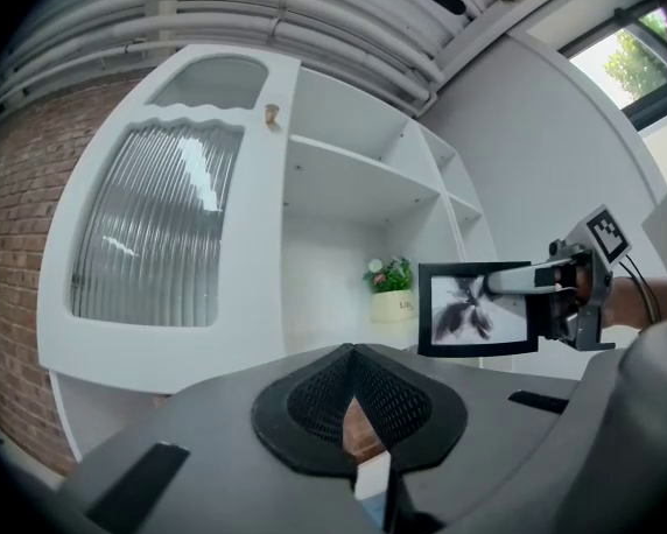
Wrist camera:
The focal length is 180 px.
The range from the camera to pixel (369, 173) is 12.8in.
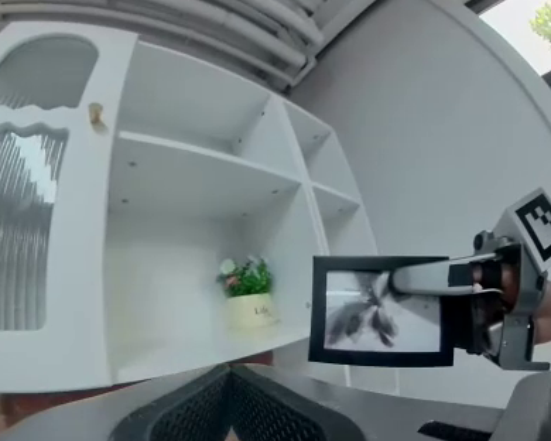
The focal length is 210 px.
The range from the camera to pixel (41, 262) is 5.1in.
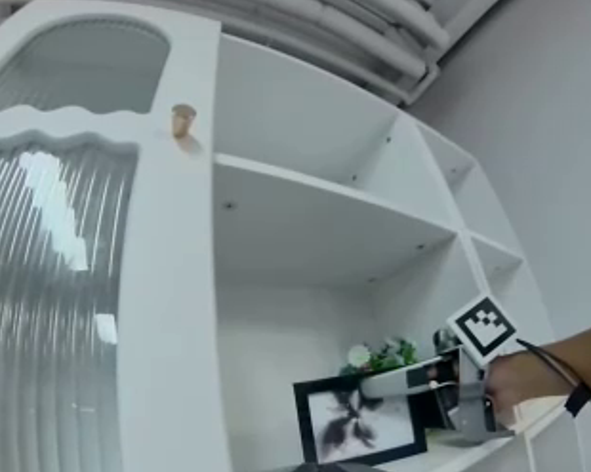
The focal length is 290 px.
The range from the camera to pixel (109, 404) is 4.8in.
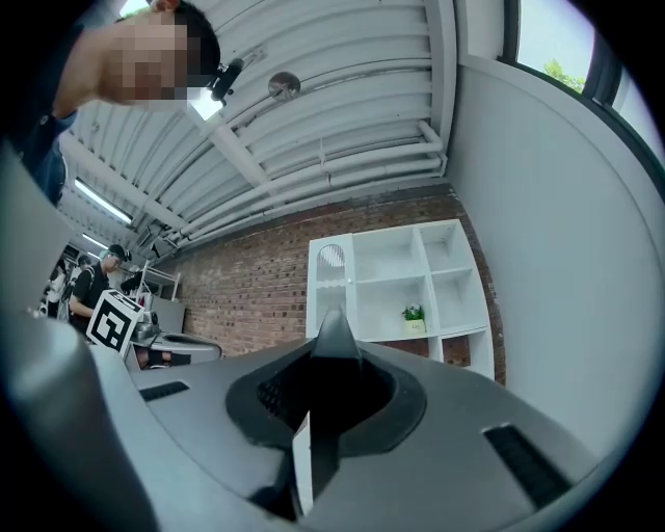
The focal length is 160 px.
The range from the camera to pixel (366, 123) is 44.8in.
